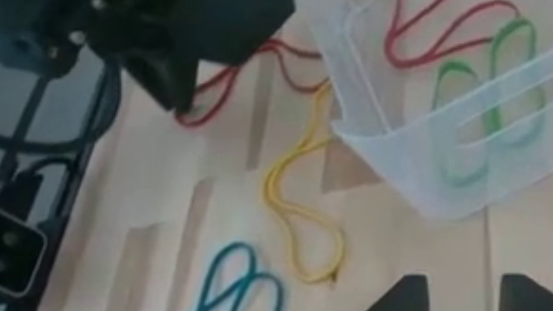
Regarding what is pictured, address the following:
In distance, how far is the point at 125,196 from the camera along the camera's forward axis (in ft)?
1.359

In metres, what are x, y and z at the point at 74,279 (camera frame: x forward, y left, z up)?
(0.396, 0.118, -0.075)

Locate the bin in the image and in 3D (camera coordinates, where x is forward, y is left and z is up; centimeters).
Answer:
(461, 36), at (33.8, -10.4, 6.7)

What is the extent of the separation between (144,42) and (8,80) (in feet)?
7.473

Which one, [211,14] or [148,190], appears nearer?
[211,14]

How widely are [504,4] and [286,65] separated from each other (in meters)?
0.142

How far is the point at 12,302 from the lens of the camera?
1.281ft

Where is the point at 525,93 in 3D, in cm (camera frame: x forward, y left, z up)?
(21.4, -9.1, 2.3)

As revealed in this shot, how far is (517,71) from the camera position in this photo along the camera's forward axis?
0.206 metres

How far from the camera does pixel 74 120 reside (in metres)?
0.496

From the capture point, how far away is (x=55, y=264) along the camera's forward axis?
0.413m

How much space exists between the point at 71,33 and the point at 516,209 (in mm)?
235

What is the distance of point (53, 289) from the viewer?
40.1cm

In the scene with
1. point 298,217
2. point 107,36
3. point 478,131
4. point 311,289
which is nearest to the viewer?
point 478,131

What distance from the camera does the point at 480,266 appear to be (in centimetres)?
25.8

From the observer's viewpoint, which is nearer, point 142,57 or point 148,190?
point 142,57

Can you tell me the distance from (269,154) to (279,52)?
0.083 meters

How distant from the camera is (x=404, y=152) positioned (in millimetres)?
231
